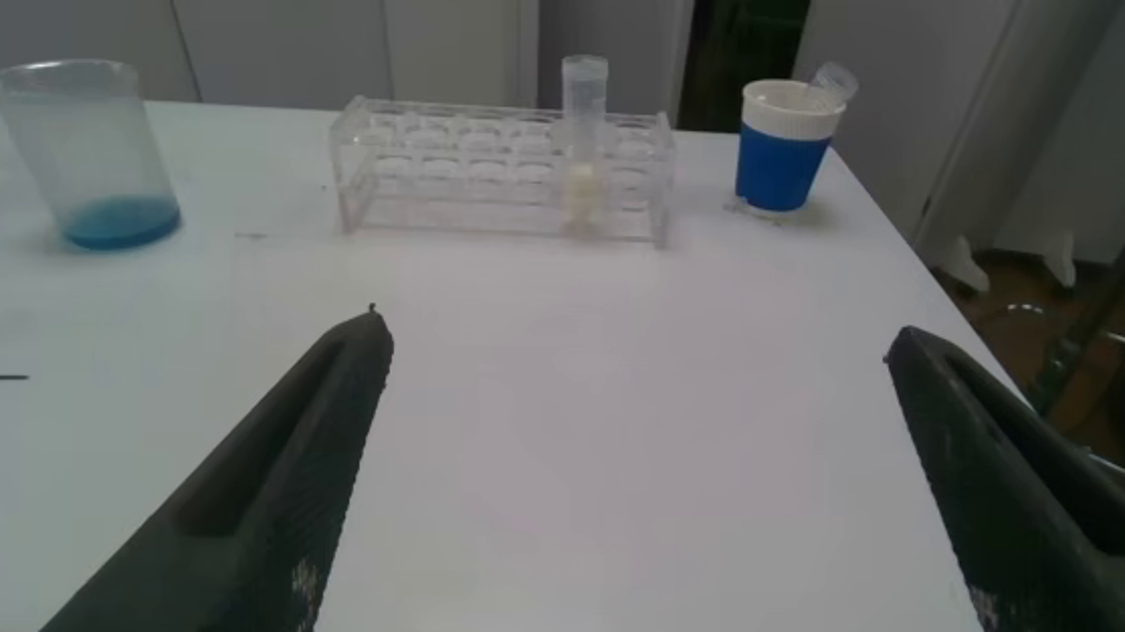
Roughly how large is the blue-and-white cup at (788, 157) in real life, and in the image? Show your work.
True size ≈ 10.1 cm
Opposite edges: (784, 210), (796, 81)
Size in the image = √((796 − 784)² + (210 − 81)²) = 130 px
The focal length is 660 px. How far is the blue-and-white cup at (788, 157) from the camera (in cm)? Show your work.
Distance = focal length × true size ÷ size in the image = 660 × 10.1 ÷ 130 = 51.3 cm
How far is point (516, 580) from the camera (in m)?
0.27
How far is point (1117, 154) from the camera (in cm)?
170.5
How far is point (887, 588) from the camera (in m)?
0.28
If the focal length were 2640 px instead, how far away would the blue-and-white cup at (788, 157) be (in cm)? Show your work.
Distance = focal length × true size ÷ size in the image = 2640 × 10.1 ÷ 130 = 205.1 cm
